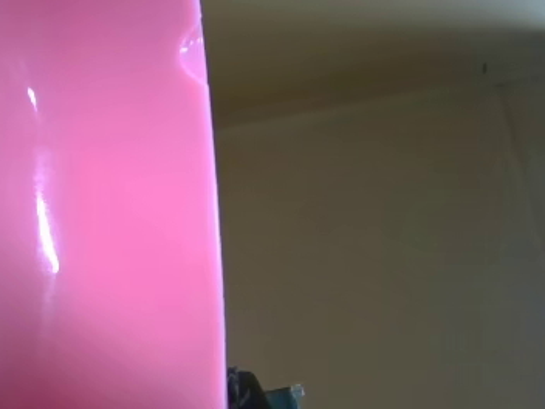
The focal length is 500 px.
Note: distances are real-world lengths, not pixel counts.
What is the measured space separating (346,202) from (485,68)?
10.60 inches

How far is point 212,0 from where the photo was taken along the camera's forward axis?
614 millimetres

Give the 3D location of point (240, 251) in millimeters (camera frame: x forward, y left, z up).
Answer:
(798, 52, -75)

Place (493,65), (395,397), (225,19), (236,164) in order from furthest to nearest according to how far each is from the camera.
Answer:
(236,164), (493,65), (395,397), (225,19)

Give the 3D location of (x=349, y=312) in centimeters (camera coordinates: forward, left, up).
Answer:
(72.7, -10.8, -15.4)

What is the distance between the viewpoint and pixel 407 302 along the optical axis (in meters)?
0.709

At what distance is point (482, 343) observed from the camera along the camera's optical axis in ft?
2.216

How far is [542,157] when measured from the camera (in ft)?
2.299

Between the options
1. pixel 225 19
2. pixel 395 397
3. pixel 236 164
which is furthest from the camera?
pixel 236 164

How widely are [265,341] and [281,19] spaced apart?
0.454m

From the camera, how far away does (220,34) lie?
66.8 centimetres

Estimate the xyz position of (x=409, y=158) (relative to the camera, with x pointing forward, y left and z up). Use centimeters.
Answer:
(74.9, -19.7, 6.6)

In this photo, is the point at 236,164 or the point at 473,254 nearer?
the point at 473,254

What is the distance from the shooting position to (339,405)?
27.75 inches

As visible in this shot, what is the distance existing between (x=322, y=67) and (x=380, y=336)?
1.278 ft

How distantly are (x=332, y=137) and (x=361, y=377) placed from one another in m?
0.357

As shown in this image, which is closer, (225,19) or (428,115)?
(225,19)

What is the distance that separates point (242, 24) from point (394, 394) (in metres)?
0.532

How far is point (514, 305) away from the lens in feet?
2.216

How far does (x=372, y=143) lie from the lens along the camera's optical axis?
770 millimetres

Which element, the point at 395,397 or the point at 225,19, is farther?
the point at 395,397

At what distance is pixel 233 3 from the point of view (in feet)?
2.042

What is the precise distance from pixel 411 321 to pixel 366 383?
106 millimetres
